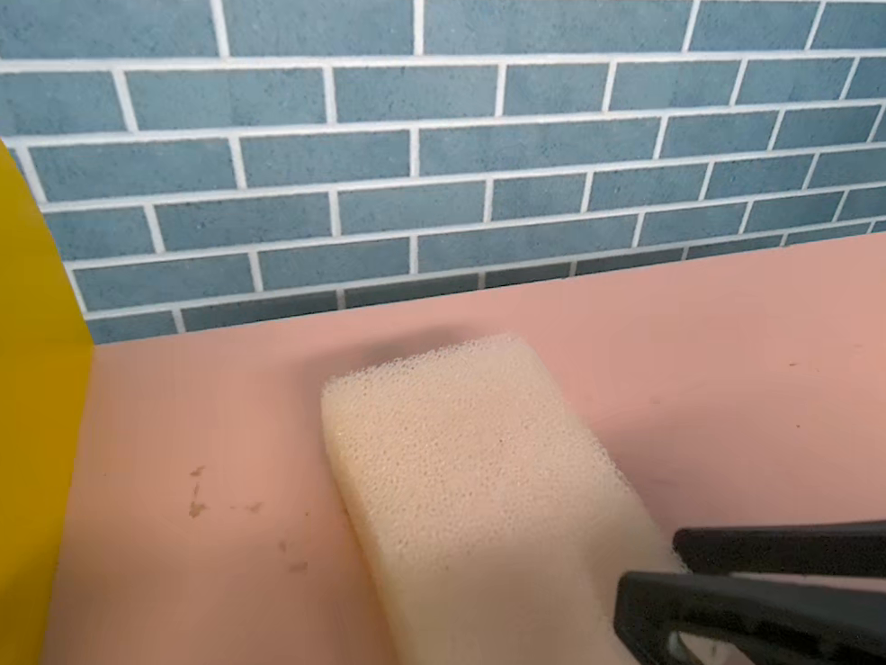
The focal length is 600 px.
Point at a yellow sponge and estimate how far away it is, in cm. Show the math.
Pixel: (502, 522)
Edge pixels: (383, 606), (651, 518)
Apparent size = √((651 − 383)² + (606 − 518)²) = 282 px
True size ≈ 7.6 cm
Depth = focal length × true size ÷ apparent size = 600 × 7.6 ÷ 282 = 16.2 cm
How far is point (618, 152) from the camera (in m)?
0.52
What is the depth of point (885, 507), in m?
0.21
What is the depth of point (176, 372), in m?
0.24
